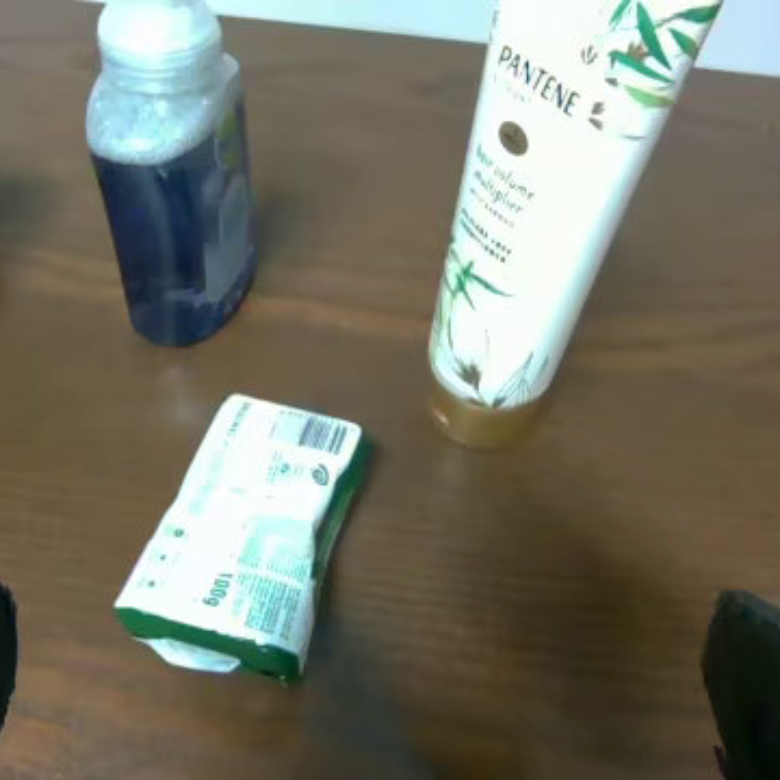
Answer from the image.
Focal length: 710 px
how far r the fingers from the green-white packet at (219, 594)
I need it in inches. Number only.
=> 4.4
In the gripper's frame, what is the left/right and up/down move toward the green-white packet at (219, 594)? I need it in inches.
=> left by 1.5 and down by 2.5
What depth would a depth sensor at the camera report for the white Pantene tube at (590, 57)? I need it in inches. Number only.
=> 6.5
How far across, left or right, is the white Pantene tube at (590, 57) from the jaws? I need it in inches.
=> right by 2.2
